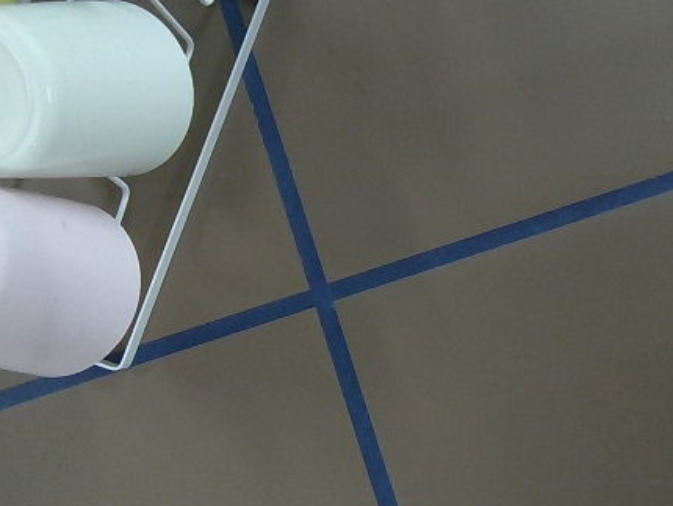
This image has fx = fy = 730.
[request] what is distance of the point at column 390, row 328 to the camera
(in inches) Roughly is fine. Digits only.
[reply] 15
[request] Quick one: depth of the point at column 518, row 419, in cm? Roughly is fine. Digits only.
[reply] 38
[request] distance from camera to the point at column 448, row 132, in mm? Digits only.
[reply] 400
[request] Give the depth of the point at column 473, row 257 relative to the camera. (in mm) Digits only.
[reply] 392
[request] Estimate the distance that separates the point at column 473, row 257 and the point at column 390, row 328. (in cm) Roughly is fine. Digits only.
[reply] 6
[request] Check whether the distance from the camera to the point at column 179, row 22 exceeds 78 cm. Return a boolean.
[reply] False
